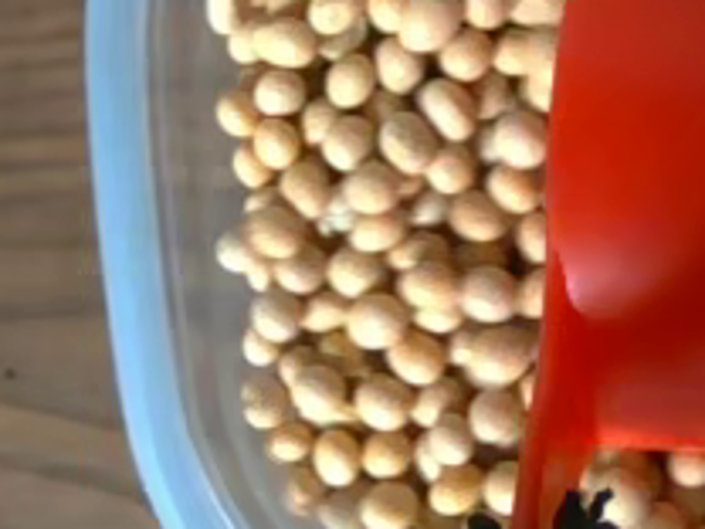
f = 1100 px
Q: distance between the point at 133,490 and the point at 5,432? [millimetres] 36
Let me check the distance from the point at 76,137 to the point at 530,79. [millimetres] 126
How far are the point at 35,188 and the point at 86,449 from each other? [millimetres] 57
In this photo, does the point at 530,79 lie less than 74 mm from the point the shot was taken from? No
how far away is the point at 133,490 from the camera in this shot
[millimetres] 245
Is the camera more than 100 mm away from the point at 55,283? Yes
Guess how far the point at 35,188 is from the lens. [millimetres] 241
